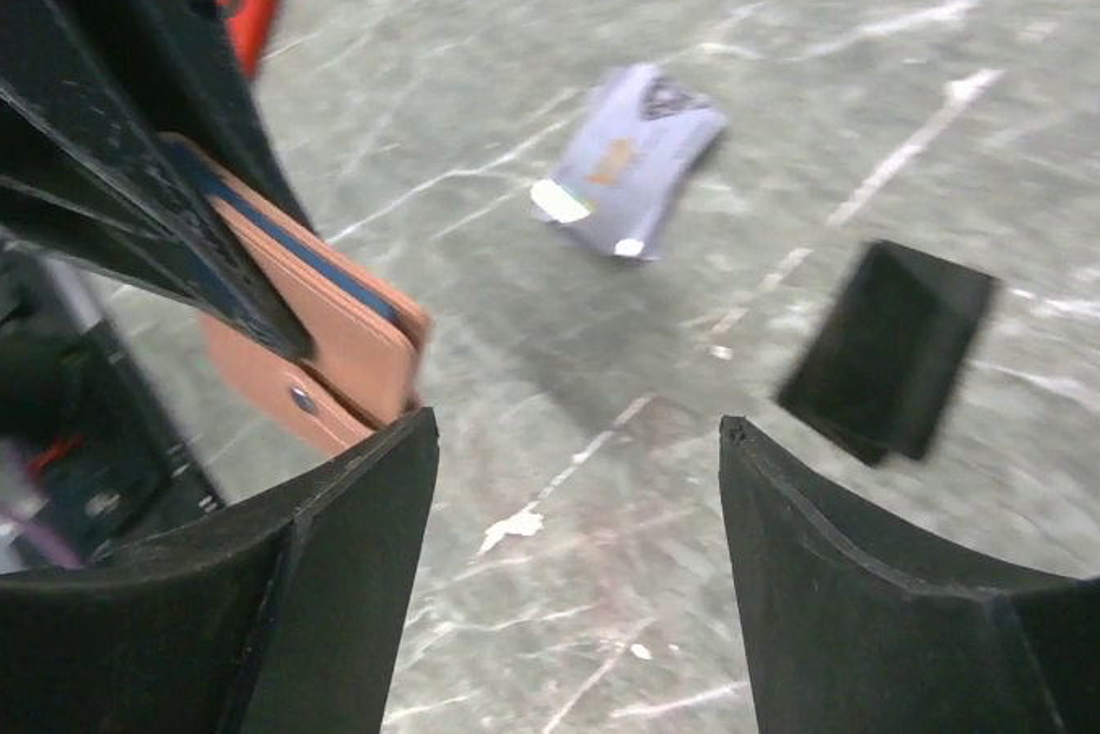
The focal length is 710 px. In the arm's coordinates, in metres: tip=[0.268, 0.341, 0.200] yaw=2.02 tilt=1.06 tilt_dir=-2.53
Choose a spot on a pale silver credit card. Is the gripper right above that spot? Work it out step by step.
Pale silver credit card: pixel (651, 127)
Going straight down, the gripper lands at: (707, 445)
Error right in the image ≈ -0.020 m
Error up in the image ≈ 0.152 m
Image right, in the arm's axes = (cos(yaw), sin(yaw)) = (cos(2.02), sin(2.02)) = (-0.434, 0.901)
Image up, in the arm's axes = (-sin(yaw), cos(yaw)) = (-0.901, -0.434)
Move = error right * image right + error up * image up = -0.020 * (-0.434, 0.901) + 0.152 * (-0.901, -0.434) = (-0.128, -0.084) m
Target = tip + move = (0.268, 0.341) + (-0.128, -0.084) = (0.140, 0.257) m
Length of the move = sqrt((-0.128)^2 + (-0.084)^2) = 0.153 m
Lined up (within 0.02 m)? 0.153 >= 0.02, so no
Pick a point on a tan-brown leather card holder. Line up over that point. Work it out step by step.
Tan-brown leather card holder: pixel (340, 393)
Going straight down, the gripper lands at: (707, 445)
Error right in the image ≈ -0.073 m
Error up in the image ≈ 0.011 m
Image right, in the arm's axes = (cos(yaw), sin(yaw)) = (cos(2.02), sin(2.02)) = (-0.434, 0.901)
Image up, in the arm's axes = (-sin(yaw), cos(yaw)) = (-0.901, -0.434)
Move = error right * image right + error up * image up = -0.073 * (-0.434, 0.901) + 0.011 * (-0.901, -0.434) = (0.022, -0.071) m
Target = tip + move = (0.268, 0.341) + (0.022, -0.071) = (0.290, 0.270) m
Length of the move = sqrt(0.022^2 + (-0.071)^2) = 0.074 m
Lined up before the move (within 0.02 m)? 0.074 >= 0.02, so no
